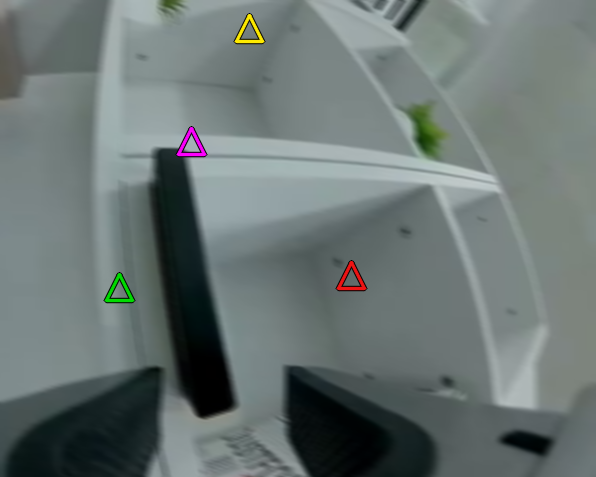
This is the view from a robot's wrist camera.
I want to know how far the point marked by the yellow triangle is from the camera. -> 41.9 centimetres
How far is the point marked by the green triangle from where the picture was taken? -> 9.5 centimetres
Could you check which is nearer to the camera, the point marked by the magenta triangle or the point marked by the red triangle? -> the point marked by the magenta triangle
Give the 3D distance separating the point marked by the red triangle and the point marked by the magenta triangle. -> 31.6 centimetres
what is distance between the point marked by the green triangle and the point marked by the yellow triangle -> 54.0 centimetres
